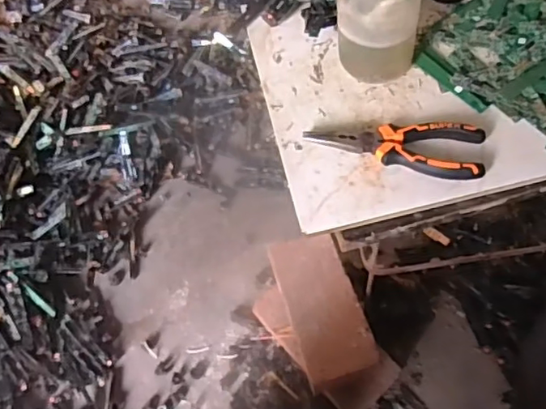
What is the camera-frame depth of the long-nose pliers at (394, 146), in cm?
51.3
